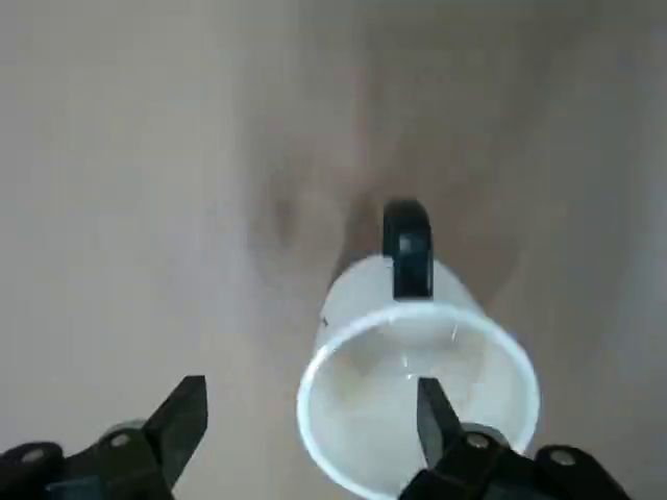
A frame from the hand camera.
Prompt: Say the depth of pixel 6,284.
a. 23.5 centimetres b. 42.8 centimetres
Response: a

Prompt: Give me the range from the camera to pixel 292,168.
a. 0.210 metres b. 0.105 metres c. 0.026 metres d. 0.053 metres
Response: a

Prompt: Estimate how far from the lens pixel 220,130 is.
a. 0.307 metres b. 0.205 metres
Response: b

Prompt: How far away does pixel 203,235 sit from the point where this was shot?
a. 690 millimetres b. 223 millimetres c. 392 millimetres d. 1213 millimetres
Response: b

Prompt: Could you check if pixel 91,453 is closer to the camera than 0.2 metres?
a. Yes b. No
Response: a

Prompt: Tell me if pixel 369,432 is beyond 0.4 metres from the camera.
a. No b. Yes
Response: a

